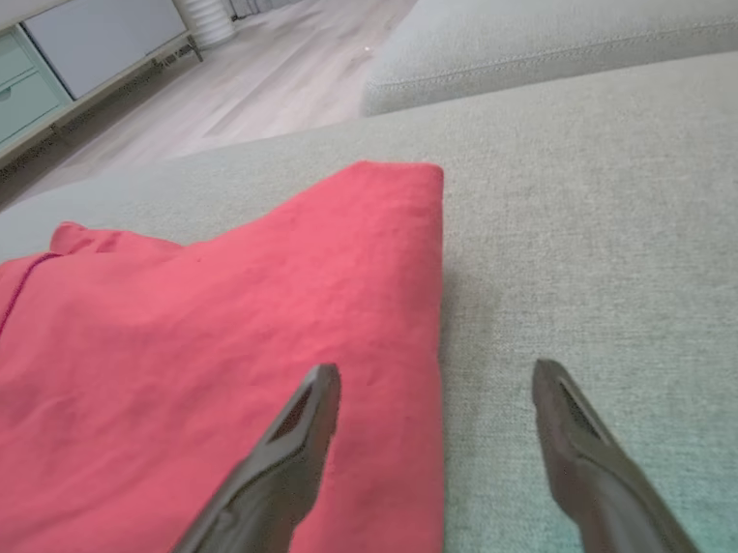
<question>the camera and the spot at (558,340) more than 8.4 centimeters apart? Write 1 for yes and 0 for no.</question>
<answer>1</answer>
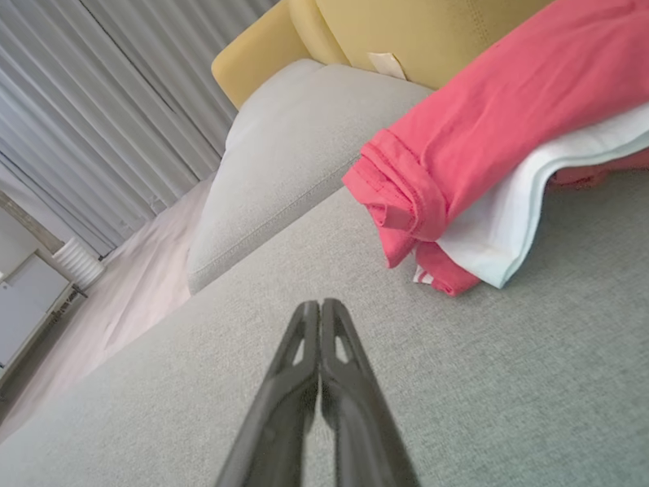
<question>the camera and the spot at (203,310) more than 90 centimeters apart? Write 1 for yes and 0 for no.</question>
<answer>0</answer>
